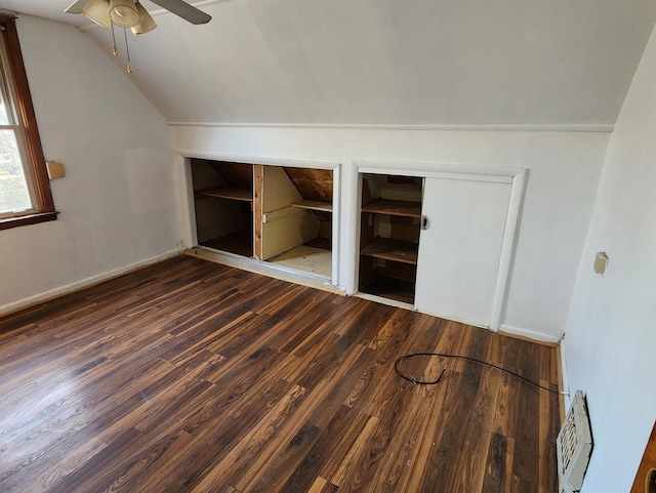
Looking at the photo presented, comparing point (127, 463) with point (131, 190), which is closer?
point (127, 463)

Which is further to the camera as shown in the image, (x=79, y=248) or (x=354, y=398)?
(x=79, y=248)

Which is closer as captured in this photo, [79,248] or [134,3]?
[134,3]

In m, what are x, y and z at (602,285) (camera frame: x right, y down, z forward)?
(1.40, 0.20, 1.85)

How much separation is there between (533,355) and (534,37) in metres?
2.01

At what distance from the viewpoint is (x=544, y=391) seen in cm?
221

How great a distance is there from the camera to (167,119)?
4047mm

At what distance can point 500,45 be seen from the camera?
6.43 ft

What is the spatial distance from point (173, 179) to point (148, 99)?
890mm

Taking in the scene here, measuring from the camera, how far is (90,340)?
267 cm

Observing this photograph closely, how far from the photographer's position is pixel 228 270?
4027mm

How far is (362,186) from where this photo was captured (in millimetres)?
3266

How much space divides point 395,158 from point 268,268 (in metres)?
1.86

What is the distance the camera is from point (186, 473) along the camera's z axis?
5.48 feet

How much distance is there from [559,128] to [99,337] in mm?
3523

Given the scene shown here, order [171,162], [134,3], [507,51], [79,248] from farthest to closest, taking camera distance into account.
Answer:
[171,162], [79,248], [507,51], [134,3]

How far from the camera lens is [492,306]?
2.82 m

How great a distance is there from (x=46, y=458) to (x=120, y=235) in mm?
2510

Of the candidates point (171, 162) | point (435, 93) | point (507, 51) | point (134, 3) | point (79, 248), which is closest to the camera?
point (134, 3)

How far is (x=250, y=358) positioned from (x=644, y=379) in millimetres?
2078

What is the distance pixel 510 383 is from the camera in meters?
2.28

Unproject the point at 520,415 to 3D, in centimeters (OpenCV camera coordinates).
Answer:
(108, 95, 203)

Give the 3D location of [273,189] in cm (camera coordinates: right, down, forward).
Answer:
(-62, -65, 406)
